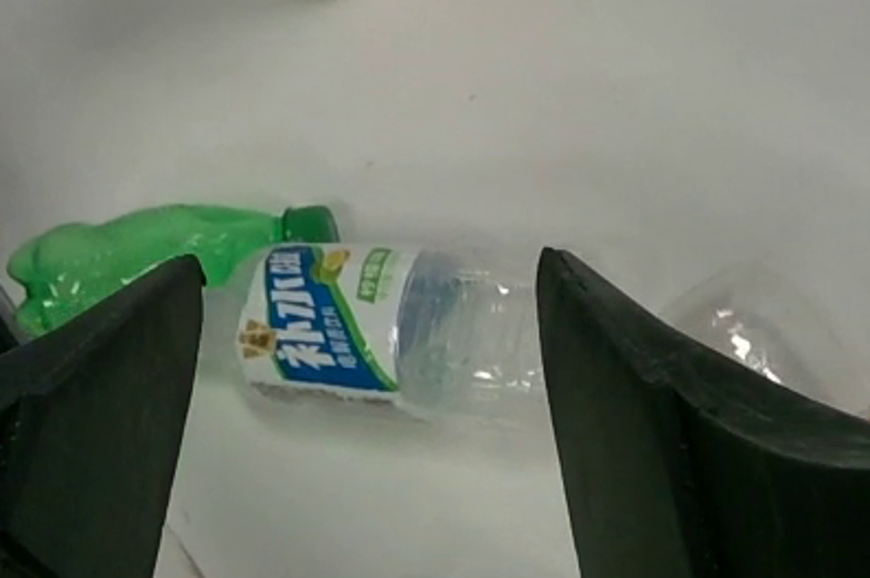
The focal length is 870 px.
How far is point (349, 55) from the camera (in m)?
0.467
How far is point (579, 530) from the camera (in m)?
0.118
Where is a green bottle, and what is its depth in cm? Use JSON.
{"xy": [71, 266], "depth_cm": 41.3}
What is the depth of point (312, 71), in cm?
47.4
